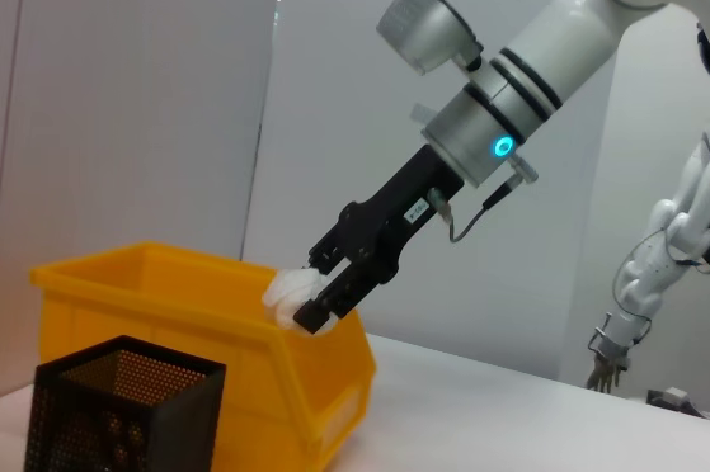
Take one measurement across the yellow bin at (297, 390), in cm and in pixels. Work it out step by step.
Real size ≈ 24.4 cm
Edges: (45, 266), (353, 428)
Size in pixels = √((353 - 45)² + (428 - 266)²) = 348 px
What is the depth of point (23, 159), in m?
0.57
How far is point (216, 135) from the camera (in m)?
0.84
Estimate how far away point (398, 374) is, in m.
0.78
